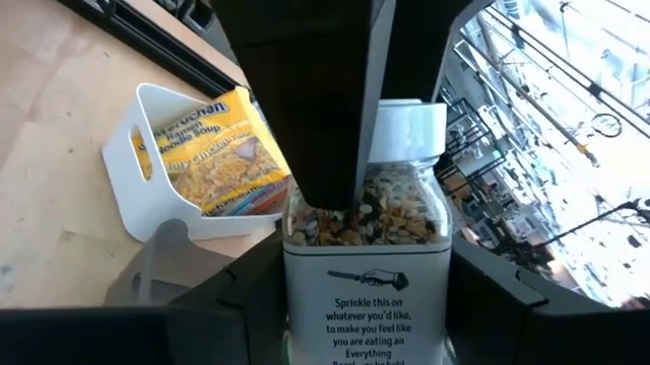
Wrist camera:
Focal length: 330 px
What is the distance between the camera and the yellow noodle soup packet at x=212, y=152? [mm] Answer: 355 mm.
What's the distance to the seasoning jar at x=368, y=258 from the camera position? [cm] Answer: 7.5 cm.
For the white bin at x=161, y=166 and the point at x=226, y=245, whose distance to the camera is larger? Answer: The point at x=226, y=245.
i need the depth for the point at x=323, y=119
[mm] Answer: 61 mm.
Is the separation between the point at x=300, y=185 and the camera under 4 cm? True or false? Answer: False.
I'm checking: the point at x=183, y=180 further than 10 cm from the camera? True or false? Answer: True.
